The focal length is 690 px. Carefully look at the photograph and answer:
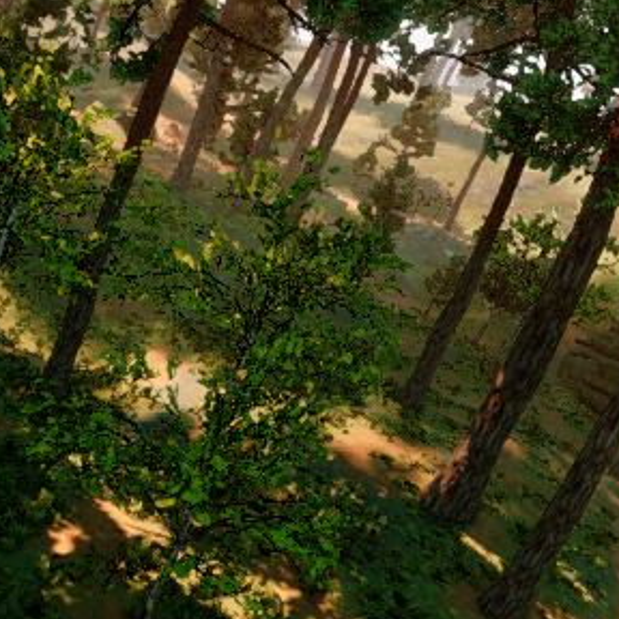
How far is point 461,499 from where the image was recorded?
17.3 metres

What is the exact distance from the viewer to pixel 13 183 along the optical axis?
14835mm

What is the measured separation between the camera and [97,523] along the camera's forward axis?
1273 cm

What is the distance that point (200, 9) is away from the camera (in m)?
17.1

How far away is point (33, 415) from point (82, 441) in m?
8.26

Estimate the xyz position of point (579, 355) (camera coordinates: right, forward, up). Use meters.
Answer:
(13.33, 36.66, -2.32)

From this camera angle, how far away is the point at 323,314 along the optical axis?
2986 cm

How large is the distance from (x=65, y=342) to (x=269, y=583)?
7604mm

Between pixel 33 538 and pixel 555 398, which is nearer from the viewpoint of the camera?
pixel 33 538

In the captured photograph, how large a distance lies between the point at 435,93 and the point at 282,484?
4844 centimetres

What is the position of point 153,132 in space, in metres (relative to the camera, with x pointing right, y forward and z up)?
(-10.90, 46.23, 12.19)

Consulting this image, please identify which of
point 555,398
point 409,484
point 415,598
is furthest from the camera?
point 555,398

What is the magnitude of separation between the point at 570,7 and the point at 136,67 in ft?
39.4

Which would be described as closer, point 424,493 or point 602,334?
point 424,493

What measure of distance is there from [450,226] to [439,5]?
3211cm

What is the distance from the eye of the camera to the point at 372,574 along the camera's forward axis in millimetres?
14577

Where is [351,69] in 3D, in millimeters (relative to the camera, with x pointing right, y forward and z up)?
(1946, 36214, 12461)

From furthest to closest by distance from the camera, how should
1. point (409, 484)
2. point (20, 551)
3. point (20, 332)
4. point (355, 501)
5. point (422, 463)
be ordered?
point (20, 332) → point (422, 463) → point (409, 484) → point (355, 501) → point (20, 551)

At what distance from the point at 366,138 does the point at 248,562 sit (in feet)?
199

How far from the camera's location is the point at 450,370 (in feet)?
92.2

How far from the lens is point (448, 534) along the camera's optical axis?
17.0 metres

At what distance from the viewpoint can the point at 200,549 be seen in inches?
528

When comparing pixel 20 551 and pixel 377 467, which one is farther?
pixel 377 467
